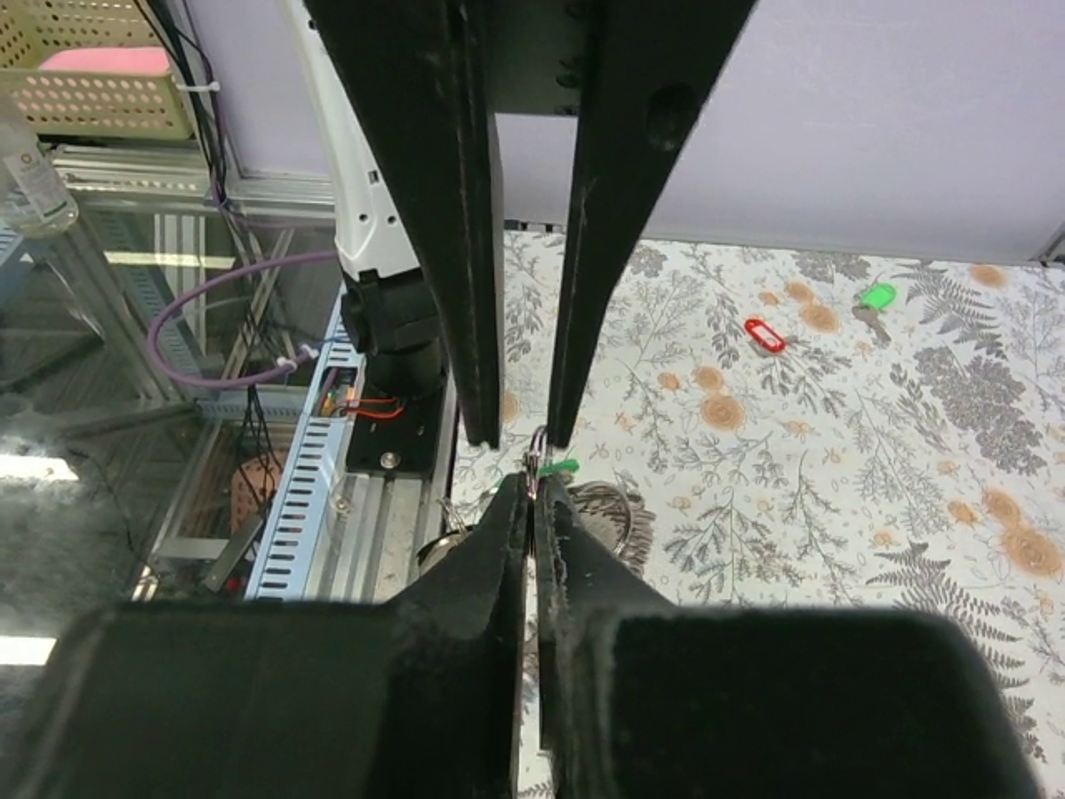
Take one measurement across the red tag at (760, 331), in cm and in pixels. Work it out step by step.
Real size ~ 4.5 cm
Edge pixels: (747, 320), (781, 350)
Size in the image = sqrt((781 - 747)**2 + (350 - 320)**2) = 45 px
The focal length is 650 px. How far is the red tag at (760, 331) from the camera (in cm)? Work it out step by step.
Distance from the camera = focal length * real size / size in the image = 650 * 4.5 / 45 = 65.0 cm
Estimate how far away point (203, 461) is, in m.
0.52
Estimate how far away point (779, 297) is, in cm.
68.8
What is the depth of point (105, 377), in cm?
56.6
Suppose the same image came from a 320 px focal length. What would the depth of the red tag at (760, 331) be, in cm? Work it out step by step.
Distance from the camera = focal length * real size / size in the image = 320 * 4.5 / 45 = 32.0 cm
